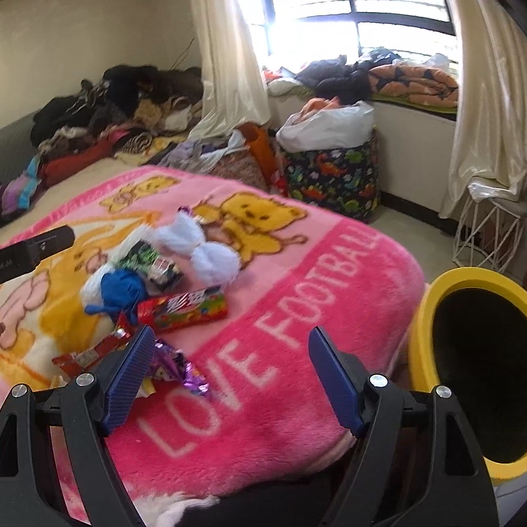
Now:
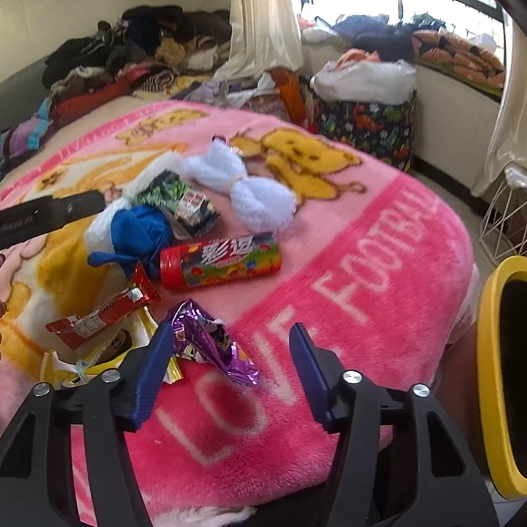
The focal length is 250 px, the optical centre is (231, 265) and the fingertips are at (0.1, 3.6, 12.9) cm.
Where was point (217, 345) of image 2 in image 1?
[178, 367]
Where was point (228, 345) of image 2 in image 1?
[185, 365]
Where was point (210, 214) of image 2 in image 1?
[175, 275]
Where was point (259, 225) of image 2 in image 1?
[210, 280]
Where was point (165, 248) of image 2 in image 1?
[141, 302]
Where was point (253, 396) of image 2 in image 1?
[208, 404]
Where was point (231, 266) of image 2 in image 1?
[189, 313]
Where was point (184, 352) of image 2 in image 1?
[155, 374]
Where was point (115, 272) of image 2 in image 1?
[105, 320]
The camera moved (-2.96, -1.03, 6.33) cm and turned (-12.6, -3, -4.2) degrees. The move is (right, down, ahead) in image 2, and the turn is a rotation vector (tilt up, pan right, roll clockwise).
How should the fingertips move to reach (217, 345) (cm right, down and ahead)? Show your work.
In image 1: (178, 367)
Lens distortion: too large to triangulate
Depth by eye ≈ 14.0 cm
Right of the camera ≈ -0.8 cm
Down from the camera ≈ 4.7 cm
From the fingertips = (right, down, depth) − fingertips = (-0.8, 4.7, 14.0) − (0.1, 3.6, 12.9) = (-0.9, 1.1, 1.1) cm
Is that point where the fingertips would close? maybe
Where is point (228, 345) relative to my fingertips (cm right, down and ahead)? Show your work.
In image 1: (185, 365)
Lens distortion: too large to triangulate
Depth by eye ≈ 13.9 cm
Right of the camera ≈ -0.2 cm
Down from the camera ≈ 4.6 cm
From the fingertips = (right, down, depth) − fingertips = (-0.2, 4.6, 13.9) − (0.1, 3.6, 12.9) = (-0.3, 1.0, 1.0) cm
Is that point where the fingertips would close? maybe
